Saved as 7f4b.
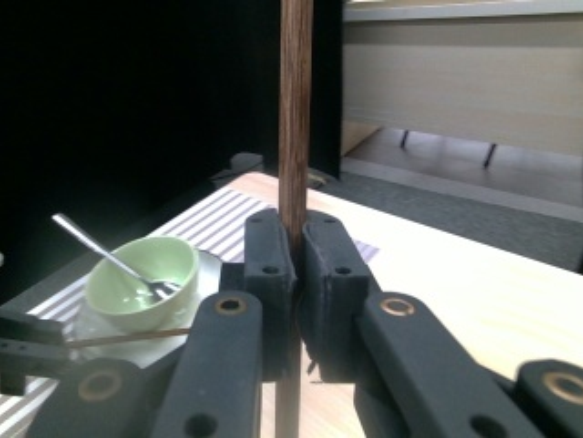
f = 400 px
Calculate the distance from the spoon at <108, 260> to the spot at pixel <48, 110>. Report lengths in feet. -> 3.0
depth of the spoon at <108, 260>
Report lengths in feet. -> 1.4
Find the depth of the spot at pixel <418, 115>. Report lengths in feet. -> 5.5
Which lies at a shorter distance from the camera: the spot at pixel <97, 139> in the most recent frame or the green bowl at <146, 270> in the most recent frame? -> green bowl at <146, 270> in the most recent frame
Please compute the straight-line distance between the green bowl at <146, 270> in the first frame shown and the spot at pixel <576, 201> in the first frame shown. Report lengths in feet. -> 5.5
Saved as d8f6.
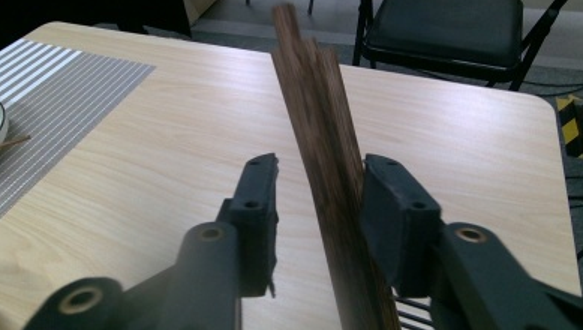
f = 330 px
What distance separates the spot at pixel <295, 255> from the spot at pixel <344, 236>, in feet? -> 0.6
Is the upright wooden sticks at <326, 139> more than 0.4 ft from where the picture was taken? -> no
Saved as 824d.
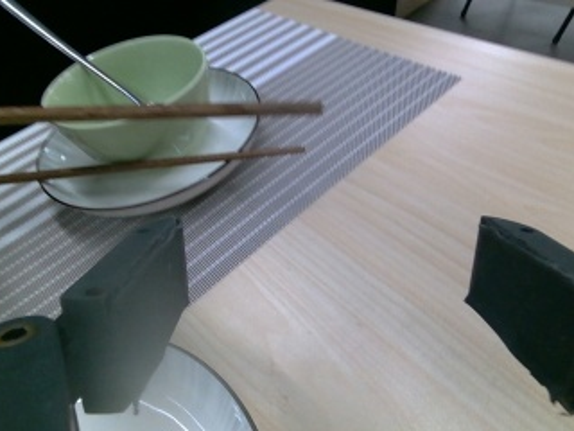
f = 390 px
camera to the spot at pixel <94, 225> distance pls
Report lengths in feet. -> 1.0
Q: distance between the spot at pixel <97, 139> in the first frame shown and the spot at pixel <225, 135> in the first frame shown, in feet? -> 2.0
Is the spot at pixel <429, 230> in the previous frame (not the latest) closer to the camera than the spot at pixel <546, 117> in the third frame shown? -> yes
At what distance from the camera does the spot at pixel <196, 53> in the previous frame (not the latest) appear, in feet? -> 1.6
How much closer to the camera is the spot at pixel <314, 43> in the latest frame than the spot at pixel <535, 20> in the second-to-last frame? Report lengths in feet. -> 2.6
